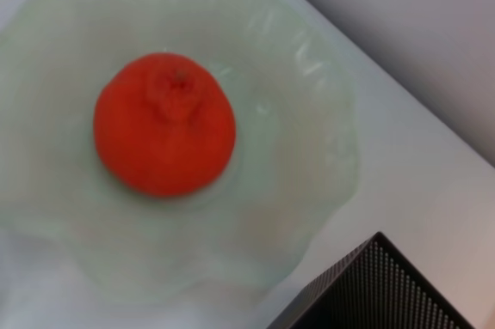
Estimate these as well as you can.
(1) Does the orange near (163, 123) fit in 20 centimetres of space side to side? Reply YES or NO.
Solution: YES
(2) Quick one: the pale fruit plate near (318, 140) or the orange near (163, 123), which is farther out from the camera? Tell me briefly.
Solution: That's the pale fruit plate.
